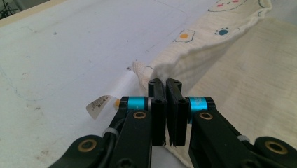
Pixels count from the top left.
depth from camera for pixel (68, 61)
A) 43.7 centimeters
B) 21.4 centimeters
B) 21.4 centimeters
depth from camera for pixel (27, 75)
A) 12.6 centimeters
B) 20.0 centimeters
B) 20.0 centimeters
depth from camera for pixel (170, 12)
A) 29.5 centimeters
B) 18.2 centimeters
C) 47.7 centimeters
A) 29.5 centimeters
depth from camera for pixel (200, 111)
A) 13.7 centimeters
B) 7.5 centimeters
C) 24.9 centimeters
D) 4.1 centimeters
B) 7.5 centimeters
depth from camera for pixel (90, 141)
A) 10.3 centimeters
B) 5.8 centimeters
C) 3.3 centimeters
B) 5.8 centimeters
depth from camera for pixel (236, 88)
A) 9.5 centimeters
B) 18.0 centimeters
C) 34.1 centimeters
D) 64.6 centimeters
B) 18.0 centimeters
